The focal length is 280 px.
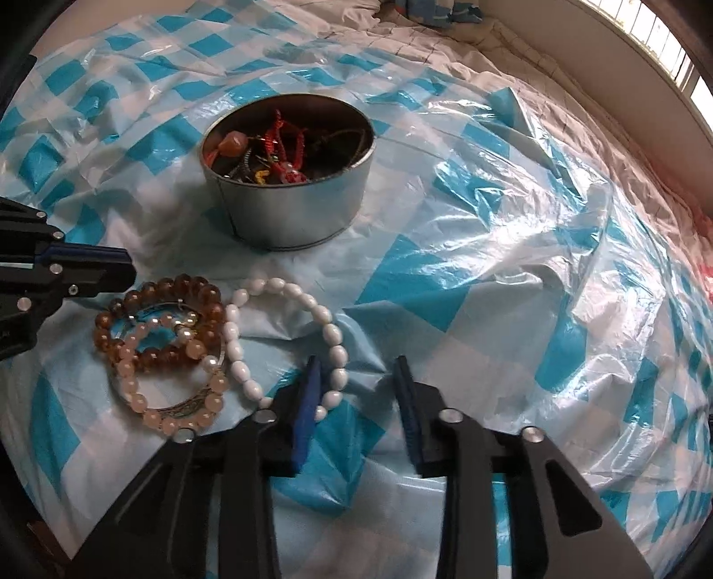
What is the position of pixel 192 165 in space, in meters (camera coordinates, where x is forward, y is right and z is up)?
(0.154, -0.119, 0.096)

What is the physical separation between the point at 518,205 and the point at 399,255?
0.430 ft

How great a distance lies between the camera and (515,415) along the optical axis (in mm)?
109

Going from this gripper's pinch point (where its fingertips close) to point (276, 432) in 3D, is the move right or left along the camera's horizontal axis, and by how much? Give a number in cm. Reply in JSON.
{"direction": "left", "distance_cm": 2.5}

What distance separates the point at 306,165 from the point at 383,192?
5.4 centimetres

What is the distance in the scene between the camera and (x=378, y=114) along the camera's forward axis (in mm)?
215

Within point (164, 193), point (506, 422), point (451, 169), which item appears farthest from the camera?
point (451, 169)

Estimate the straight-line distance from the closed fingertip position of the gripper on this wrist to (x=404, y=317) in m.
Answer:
0.036

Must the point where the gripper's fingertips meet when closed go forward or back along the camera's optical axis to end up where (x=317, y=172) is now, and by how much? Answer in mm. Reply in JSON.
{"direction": "forward", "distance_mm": 34}

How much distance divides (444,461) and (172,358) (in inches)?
4.56

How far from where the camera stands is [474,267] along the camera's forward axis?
0.150m

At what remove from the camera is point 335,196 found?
126mm

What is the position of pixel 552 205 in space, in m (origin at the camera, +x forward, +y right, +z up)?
(0.203, 0.186, 0.090)

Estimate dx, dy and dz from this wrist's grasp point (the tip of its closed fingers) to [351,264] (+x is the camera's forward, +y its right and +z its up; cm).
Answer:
(1.5, -0.5, 5.5)

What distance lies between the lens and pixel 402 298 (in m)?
0.126

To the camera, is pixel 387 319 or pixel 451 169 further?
pixel 451 169

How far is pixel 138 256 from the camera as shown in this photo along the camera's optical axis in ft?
0.417

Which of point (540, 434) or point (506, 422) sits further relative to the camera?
point (506, 422)

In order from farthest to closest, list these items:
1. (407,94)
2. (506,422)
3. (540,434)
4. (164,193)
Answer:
(407,94) > (164,193) > (506,422) > (540,434)

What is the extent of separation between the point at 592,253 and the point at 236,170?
25.0 centimetres

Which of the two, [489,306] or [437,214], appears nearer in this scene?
[489,306]

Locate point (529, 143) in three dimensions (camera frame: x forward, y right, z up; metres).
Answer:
(0.258, 0.218, 0.199)

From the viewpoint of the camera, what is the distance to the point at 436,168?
189 millimetres

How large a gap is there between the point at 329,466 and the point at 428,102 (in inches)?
14.48

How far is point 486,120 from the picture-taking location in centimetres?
27.6

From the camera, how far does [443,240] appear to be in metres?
0.160

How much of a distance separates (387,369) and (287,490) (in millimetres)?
68
